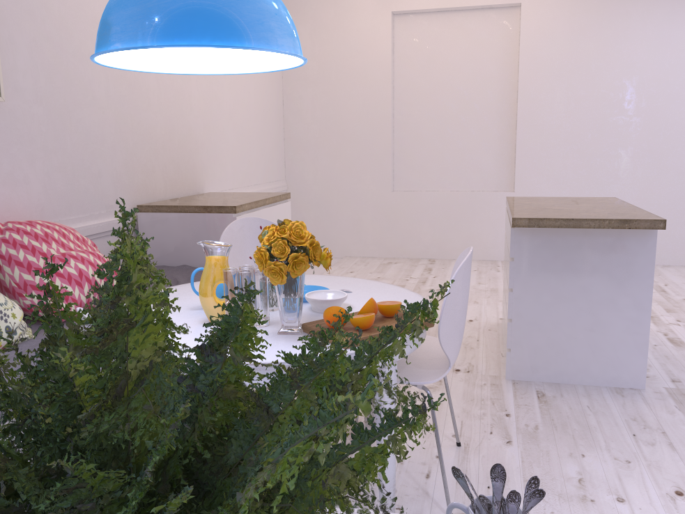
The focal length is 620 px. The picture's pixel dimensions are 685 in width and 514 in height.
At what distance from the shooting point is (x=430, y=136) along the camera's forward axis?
20.9 feet

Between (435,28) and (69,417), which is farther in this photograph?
(435,28)

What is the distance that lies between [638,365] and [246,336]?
2952 mm

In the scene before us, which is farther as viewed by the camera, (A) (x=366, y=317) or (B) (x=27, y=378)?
(A) (x=366, y=317)

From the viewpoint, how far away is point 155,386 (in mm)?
420

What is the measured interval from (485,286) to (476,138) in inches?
69.6

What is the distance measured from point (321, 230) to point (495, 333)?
3.12m

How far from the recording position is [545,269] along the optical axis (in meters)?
3.01

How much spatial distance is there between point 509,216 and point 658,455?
1516mm

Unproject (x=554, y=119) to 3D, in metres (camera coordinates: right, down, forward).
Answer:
(2.03, -1.32, 5.95)

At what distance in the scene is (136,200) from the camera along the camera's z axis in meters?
3.86

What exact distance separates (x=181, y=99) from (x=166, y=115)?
10.0 inches

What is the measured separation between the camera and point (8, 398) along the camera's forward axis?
1.57 ft

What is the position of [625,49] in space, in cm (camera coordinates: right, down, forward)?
(260, -191, 570)

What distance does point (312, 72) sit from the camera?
6.40 meters

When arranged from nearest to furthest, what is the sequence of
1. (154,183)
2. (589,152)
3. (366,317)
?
(366,317) < (154,183) < (589,152)

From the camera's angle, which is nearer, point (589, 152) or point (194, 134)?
point (194, 134)

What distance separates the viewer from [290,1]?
632 centimetres

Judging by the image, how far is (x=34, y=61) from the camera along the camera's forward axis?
2964 mm

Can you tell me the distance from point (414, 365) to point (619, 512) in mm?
802

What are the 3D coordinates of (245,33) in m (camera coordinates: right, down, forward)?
(-0.23, -0.52, 1.45)

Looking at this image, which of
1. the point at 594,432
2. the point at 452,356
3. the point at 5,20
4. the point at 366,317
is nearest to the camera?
the point at 366,317

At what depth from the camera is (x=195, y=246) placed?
3743 millimetres
